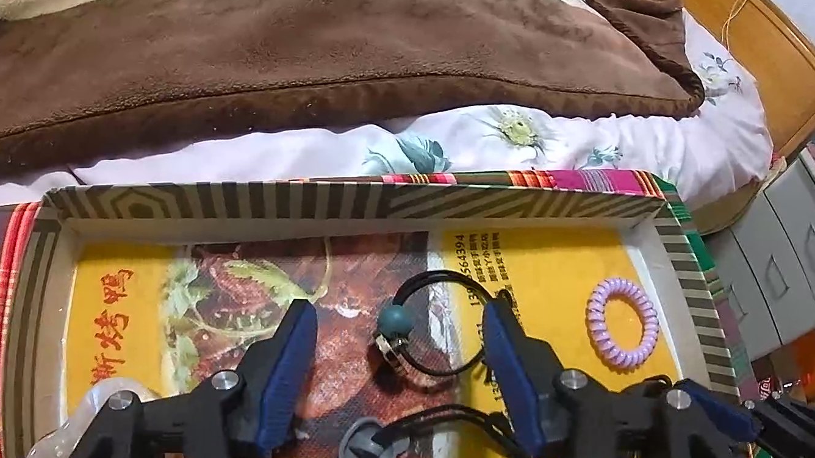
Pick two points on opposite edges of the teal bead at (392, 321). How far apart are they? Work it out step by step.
True size ~ 1.4 cm
Edge pixels: (381, 310), (407, 335)
Apparent size = sqrt((407 - 381)**2 + (335 - 310)**2) = 36 px
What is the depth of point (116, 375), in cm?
10.3
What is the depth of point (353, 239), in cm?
16.3
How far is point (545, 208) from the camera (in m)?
0.178
